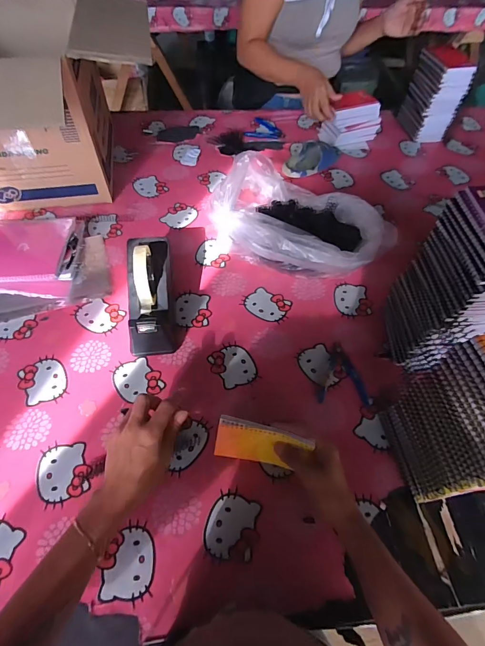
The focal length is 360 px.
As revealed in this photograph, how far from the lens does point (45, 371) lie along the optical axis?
615 mm

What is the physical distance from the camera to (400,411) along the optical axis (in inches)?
20.61

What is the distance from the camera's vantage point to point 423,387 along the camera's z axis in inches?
17.94

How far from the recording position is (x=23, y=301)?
698 millimetres

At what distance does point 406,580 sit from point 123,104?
2.489m

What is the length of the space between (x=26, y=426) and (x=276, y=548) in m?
0.418

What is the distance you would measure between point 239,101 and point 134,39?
551mm

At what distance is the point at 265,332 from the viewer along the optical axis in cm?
67.1

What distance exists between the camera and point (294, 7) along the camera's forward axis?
944 mm

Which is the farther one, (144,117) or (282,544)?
(144,117)

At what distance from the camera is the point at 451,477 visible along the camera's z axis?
42.4 cm

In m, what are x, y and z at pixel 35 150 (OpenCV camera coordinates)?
(-0.424, -0.354, 0.728)

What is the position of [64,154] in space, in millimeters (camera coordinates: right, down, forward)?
(-372, -353, 744)

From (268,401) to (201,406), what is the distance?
0.112 metres

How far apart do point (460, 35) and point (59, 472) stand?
285.6cm

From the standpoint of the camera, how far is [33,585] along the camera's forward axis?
0.346 m

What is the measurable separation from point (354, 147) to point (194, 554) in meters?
1.081

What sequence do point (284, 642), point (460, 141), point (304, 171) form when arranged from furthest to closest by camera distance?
1. point (460, 141)
2. point (304, 171)
3. point (284, 642)

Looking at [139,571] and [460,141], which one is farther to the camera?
[460,141]

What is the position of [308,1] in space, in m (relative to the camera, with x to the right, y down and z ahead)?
(0.174, -0.848, 0.936)

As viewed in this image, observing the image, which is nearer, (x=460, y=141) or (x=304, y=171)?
(x=304, y=171)

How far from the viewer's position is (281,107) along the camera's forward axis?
113.2 centimetres

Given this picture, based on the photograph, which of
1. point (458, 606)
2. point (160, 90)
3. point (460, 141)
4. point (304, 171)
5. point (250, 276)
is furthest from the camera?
point (160, 90)
